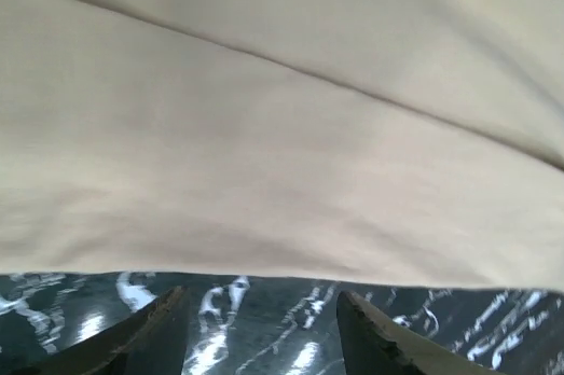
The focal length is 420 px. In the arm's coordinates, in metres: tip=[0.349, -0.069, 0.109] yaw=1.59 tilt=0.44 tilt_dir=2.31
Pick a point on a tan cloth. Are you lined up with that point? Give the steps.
Tan cloth: at (398, 133)
Where the gripper would land: (206, 187)
Offset right in the picture ≈ 0.113 m
Offset up in the picture ≈ 0.021 m
Picture right, in the arm's axes = (cos(yaw), sin(yaw)) = (cos(1.59), sin(1.59)) = (-0.019, 1.000)
Picture up, in the arm's axes = (-sin(yaw), cos(yaw)) = (-1.000, -0.019)
Move = offset right × picture right + offset up × picture up = 0.113 × (-0.019, 1.000) + 0.021 × (-1.000, -0.019) = (-0.023, 0.113) m
Goal = tip + move = (0.349, -0.069) + (-0.023, 0.113) = (0.326, 0.044) m
Distance to move = √((-0.023)² + 0.113²) = 0.115 m
Lined up (within 0.02 m)? 0.115 ≥ 0.02, so no
